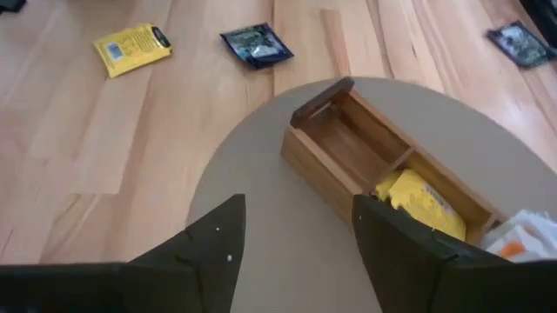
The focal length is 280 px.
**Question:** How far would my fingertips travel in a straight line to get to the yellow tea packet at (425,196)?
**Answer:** approximately 15 cm

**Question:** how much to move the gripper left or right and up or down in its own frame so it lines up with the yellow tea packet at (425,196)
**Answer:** right: 10 cm / down: 5 cm

